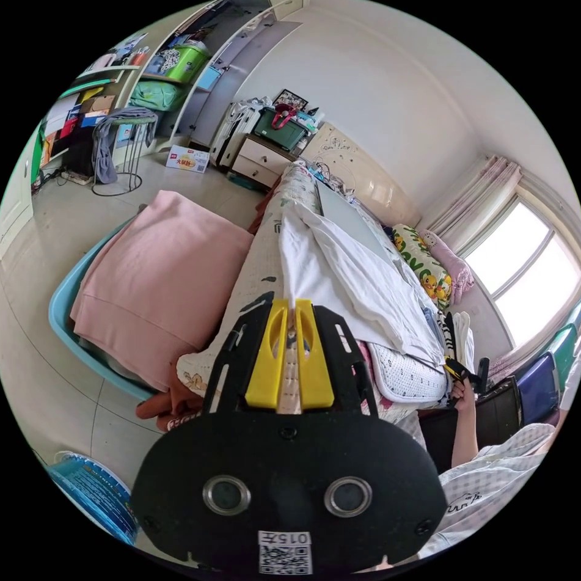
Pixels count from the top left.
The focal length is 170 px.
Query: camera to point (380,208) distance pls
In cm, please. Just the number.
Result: 237.9
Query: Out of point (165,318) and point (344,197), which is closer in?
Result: point (165,318)
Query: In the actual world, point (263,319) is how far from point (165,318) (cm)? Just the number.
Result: 26.2
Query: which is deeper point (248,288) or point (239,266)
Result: point (239,266)
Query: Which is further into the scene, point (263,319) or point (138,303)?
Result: point (138,303)
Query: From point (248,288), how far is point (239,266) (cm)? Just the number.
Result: 16.1
